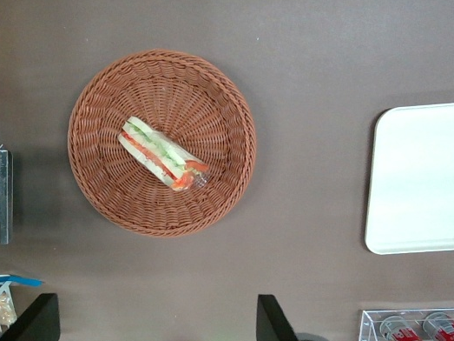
Prompt: is the sandwich at (162, 155) thinner than 4in across
Yes or no?
Response: Yes

Prompt: Measure the width of the round reddish-brown wicker basket at (114, 95) from the image.
Response: 11.5in

Prompt: Which is closest to the camera between the sandwich at (162, 155) and the cream tray at (417, 178)?
Response: The sandwich

Prompt: Need to know how long the sandwich at (162, 155) is before moving on.
Response: 6.4in

